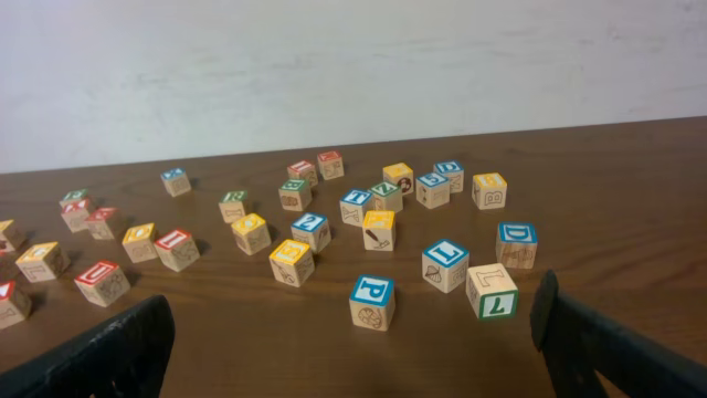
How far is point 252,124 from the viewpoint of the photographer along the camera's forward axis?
62.3 centimetres

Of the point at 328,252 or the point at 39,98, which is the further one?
the point at 39,98

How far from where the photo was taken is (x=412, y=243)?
1.249 ft

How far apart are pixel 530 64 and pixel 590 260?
1.117 ft

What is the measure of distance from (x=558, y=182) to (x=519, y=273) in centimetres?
18.7

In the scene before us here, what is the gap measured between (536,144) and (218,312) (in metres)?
0.501

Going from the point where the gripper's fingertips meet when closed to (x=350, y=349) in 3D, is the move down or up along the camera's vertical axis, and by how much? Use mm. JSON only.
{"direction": "down", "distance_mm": 84}

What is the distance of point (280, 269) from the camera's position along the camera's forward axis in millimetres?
343

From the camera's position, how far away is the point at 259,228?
1.277 feet

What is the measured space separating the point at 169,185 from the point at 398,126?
1.218 ft

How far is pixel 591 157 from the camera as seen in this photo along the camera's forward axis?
19.58 inches

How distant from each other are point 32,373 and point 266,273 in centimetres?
31.2

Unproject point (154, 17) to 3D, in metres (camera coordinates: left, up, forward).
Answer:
(0.300, 0.276, 0.544)

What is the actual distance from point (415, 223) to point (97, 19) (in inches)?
22.61

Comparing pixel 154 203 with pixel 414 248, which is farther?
pixel 154 203

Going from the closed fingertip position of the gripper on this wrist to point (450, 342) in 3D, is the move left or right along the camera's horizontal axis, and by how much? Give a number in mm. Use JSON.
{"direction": "right", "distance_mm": 77}

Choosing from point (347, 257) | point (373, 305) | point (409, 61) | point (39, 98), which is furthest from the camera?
point (39, 98)

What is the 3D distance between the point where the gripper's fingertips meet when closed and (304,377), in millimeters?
199

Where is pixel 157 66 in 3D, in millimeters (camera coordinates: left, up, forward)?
(314, 213, 582)

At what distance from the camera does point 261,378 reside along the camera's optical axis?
0.267 meters

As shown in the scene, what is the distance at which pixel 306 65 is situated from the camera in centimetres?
56.6

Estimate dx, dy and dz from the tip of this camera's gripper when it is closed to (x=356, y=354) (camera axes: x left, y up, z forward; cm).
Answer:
(-0.5, -8.6, 18.1)

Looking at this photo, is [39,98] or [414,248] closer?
[414,248]

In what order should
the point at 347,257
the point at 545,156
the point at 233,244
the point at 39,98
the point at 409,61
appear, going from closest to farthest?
the point at 347,257, the point at 233,244, the point at 545,156, the point at 409,61, the point at 39,98

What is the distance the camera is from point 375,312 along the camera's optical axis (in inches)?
11.04

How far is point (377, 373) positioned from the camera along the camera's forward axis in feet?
0.855

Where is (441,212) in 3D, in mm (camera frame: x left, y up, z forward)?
(-108, -18, 423)
